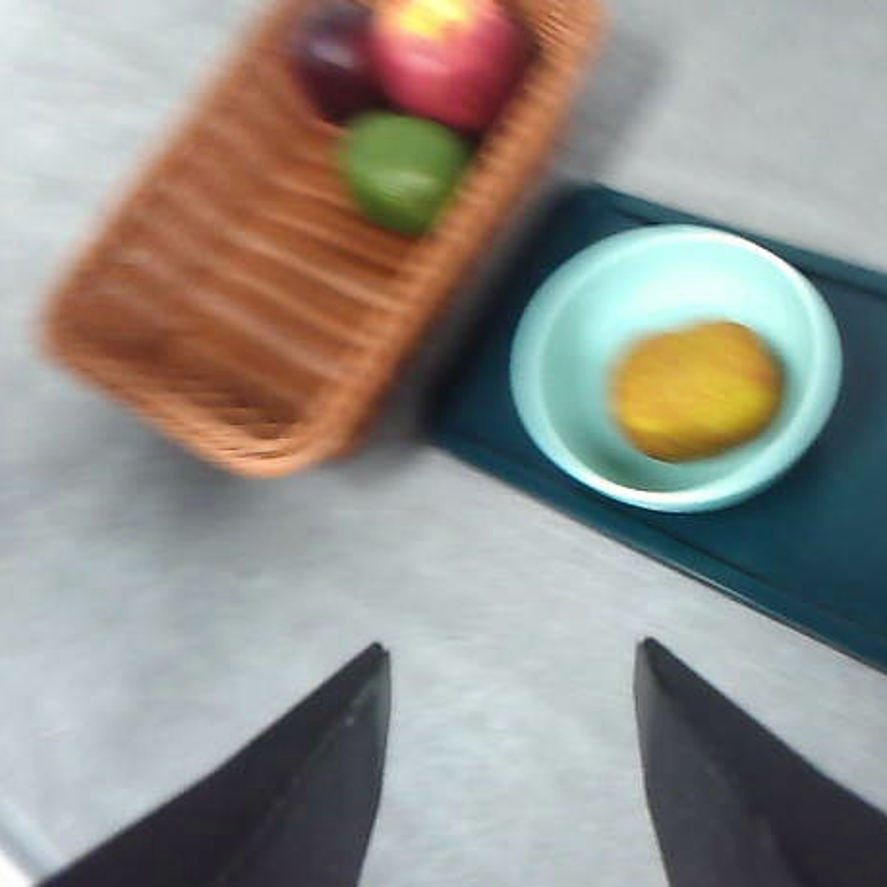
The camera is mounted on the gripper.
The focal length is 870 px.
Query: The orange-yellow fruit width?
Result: 0.066 m
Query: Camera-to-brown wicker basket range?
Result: 0.482 m
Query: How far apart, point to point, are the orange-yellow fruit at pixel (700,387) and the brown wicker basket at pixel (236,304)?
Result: 0.270 m
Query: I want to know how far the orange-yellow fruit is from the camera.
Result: 0.345 m
